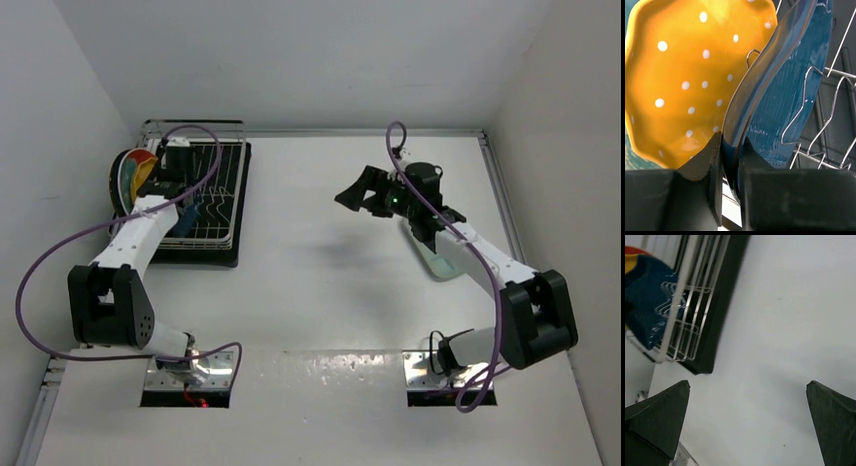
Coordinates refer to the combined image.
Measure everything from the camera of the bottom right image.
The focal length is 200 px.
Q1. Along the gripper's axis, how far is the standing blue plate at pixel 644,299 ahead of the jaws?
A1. 31.9 cm.

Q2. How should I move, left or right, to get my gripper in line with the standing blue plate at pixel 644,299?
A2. Left.

